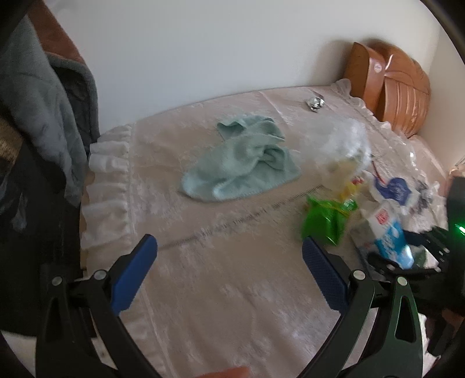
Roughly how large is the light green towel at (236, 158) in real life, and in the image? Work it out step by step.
True size ~ 13.6 cm
Opposite edges: (190, 169), (285, 147)
Size in the image = sqrt((285 - 190)**2 + (169 - 147)**2) = 98 px
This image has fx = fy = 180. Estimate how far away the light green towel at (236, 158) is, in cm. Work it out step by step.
Distance from the camera = focal length * true size / size in the image = 180 * 13.6 / 98 = 25.0 cm
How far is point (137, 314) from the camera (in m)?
0.16
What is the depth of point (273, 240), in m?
0.21
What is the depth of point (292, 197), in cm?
23.9
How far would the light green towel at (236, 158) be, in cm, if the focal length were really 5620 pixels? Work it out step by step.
Distance from the camera = focal length * true size / size in the image = 5620 * 13.6 / 98 = 779.9 cm
